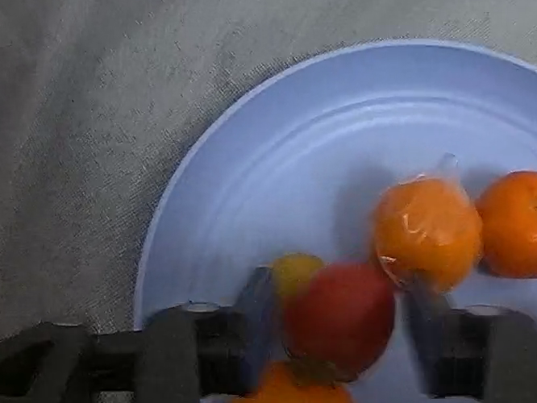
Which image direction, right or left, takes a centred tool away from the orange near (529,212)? Left
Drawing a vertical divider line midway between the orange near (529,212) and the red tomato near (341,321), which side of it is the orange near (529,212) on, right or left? Right
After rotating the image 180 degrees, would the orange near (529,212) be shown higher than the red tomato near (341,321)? No
